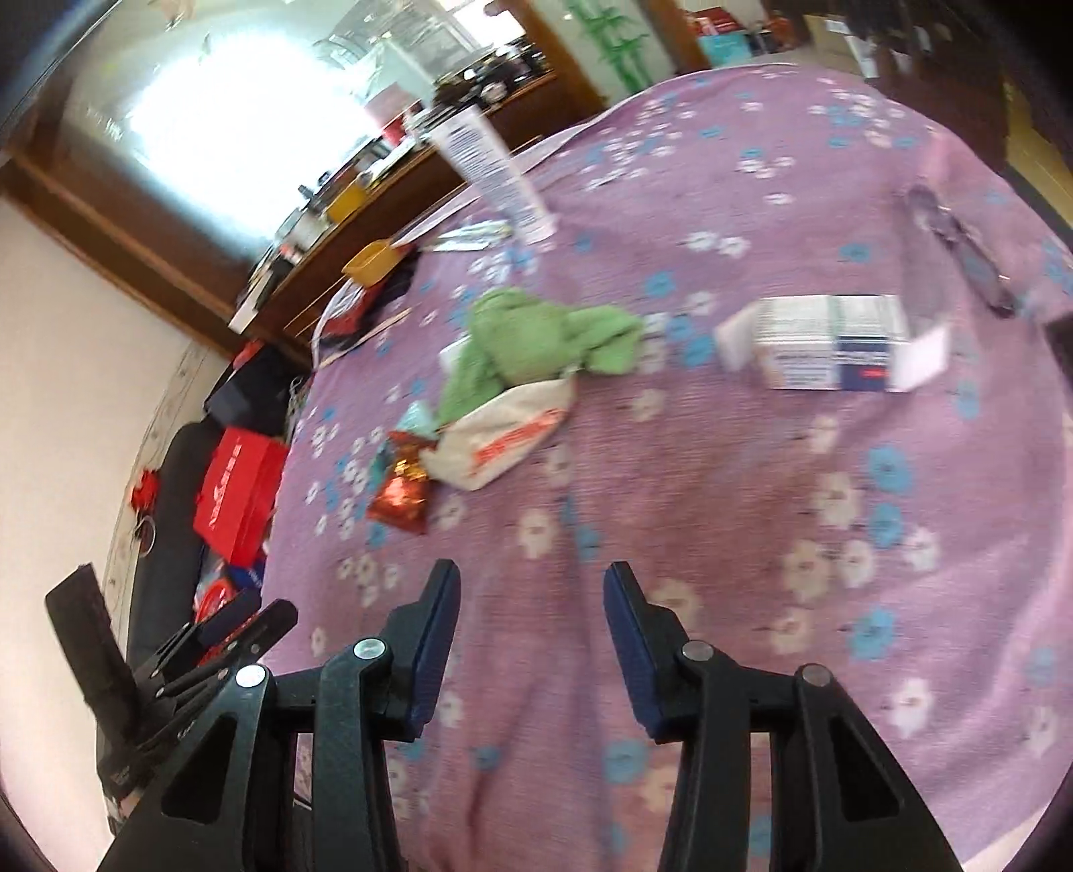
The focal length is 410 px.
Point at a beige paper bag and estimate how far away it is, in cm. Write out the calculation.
Pixel: (506, 429)
Edges: (487, 402), (523, 460)
Size in pixels = √((523 - 487)² + (460 - 402)²) = 68 px
Real size ≈ 4.2 cm
Depth = focal length × real size / size in pixels = 410 × 4.2 / 68 = 25.3 cm
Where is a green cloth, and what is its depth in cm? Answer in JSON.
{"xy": [536, 335], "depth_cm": 23.8}
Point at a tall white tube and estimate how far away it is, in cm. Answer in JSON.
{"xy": [495, 175], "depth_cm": 31.5}
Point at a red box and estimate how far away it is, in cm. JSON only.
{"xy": [239, 496], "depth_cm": 89.8}
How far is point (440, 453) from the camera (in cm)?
25.7
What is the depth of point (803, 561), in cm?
15.0
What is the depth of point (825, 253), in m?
0.193
